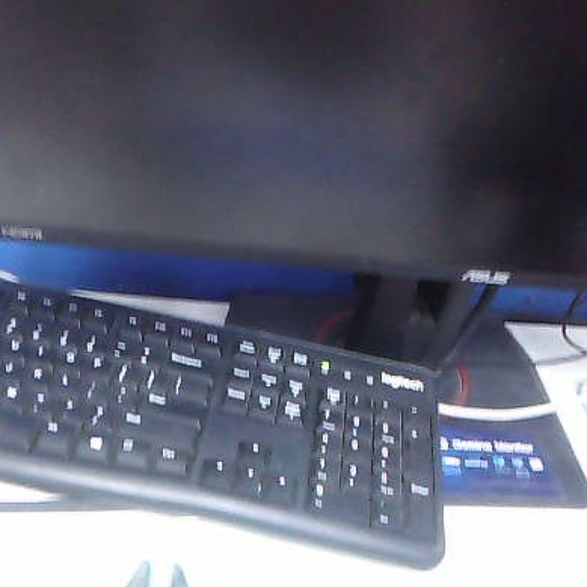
Is the keyboard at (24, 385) left or right of the gripper, and by how much?
A) 4.9 inches to the left
B) 4.9 inches to the right
Answer:
A
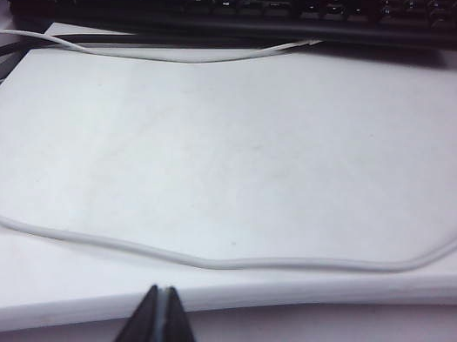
Is the keyboard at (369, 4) left or right of the gripper, and by how much?
A) 6.0 inches to the left
B) 6.0 inches to the right
Answer:
B
